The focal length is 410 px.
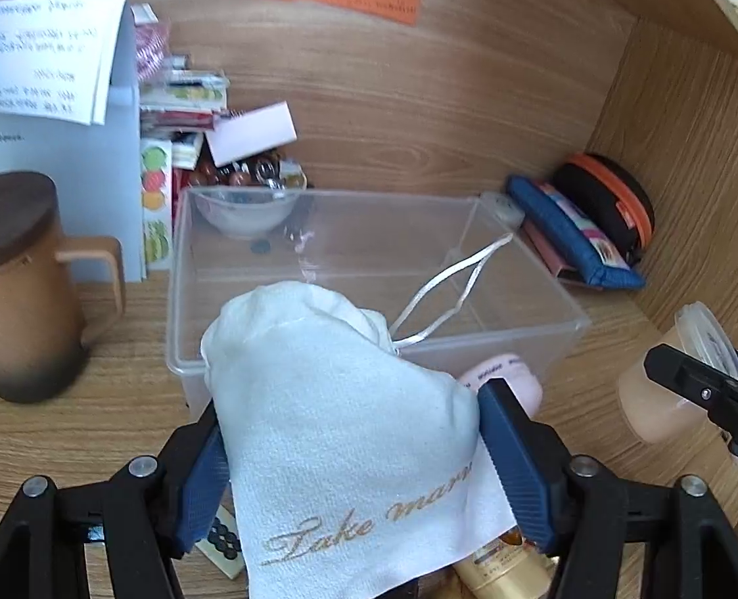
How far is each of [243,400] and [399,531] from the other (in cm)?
5.8

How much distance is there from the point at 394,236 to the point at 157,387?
0.807ft

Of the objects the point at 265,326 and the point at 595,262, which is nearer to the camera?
the point at 265,326

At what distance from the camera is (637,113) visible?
0.410 meters

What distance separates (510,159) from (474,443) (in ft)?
1.736

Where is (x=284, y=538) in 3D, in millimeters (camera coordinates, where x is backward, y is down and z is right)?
(-89, 62, -21)

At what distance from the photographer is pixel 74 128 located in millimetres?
190

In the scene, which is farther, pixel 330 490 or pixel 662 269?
pixel 662 269

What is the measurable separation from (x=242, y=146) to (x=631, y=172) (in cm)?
47.8

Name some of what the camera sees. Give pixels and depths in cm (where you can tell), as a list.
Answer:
- clear plastic box [186, 317]
- tub [662, 390]
- white drawstring pouch [346, 449]: 9.7 cm

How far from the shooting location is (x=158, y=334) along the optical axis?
0.250 metres

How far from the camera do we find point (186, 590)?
0.464ft

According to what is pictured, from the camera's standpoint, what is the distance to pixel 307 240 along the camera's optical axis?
336mm

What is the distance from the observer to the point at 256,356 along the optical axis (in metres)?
0.099

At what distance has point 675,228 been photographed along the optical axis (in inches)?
15.50

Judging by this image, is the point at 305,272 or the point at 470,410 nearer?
the point at 470,410

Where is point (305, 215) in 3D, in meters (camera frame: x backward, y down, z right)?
(-0.320, -0.068, -0.051)

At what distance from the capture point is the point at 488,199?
0.519 meters
